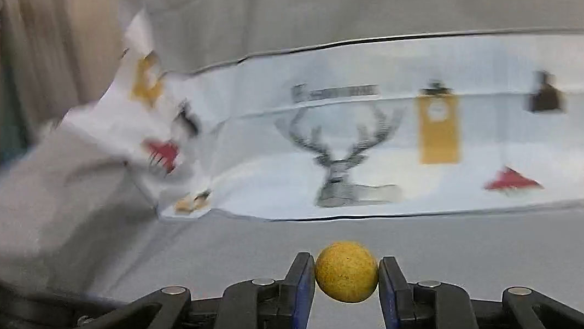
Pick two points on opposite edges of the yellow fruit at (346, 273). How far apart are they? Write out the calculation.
Actual size ~ 2.2 cm
Edges: (346, 241), (346, 302)
Size in the image = 302 - 241 = 61 px
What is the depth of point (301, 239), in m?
0.518
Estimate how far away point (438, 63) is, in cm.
59.3
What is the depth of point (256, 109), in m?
0.662
